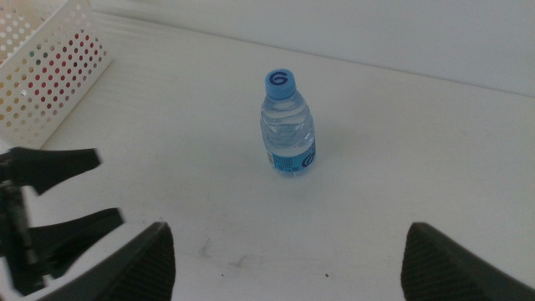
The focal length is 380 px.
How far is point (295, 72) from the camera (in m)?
0.633
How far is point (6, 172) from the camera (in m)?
0.330
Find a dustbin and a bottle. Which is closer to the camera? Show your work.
Dustbin: at (46, 62), depth ≈ 54.2 cm
Bottle: at (288, 125), depth ≈ 41.0 cm
Comparison: 41.0 < 54.2
Closer to the camera: bottle
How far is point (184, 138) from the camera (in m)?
0.568
